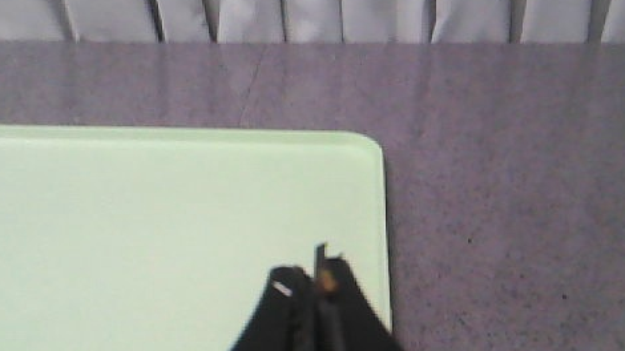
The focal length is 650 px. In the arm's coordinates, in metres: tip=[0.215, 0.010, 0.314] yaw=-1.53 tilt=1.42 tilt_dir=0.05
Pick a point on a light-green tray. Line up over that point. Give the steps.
Light-green tray: pixel (97, 259)
Going straight down, the gripper lands: below the image
Error right in the image ≈ -0.150 m
Error up in the image ≈ 0.249 m
Image right, in the arm's axes = (cos(yaw), sin(yaw)) = (cos(-1.53), sin(-1.53)) = (0.041, -0.999)
Image up, in the arm's axes = (-sin(yaw), cos(yaw)) = (0.999, 0.041)
Move = error right · image right + error up · image up = -0.150 · (0.041, -0.999) + 0.249 · (0.999, 0.041) = (0.243, 0.160) m
Goal = tip + move = (0.215, 0.010) + (0.243, 0.160) = (0.458, 0.170) m
Distance to move = √(0.243² + 0.160²) = 0.291 m
Lined up already (within 0.02 m)? 0.291 ≥ 0.02, so no
